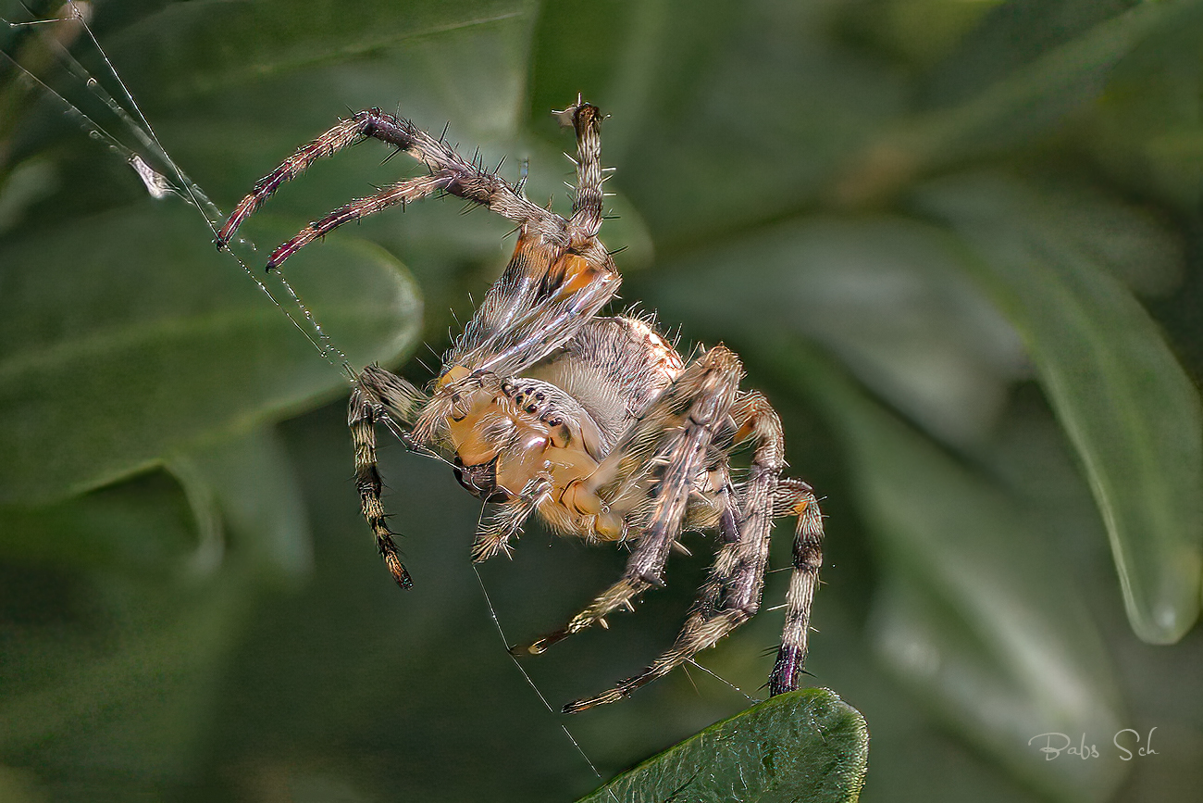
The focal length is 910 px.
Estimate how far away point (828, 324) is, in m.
0.039
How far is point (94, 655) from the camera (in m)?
0.032
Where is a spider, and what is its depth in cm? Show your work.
Pixel: (577, 409)
Opposite edges: (323, 135), (804, 655)
Apparent size = sqrt((804 - 323)^2 + (655 - 135)^2) = 708 px
Real size ≈ 2.4 cm
Depth = focal length * real size / apparent size = 910 * 2.4 / 708 = 3.1 cm
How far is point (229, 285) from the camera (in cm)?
3.2
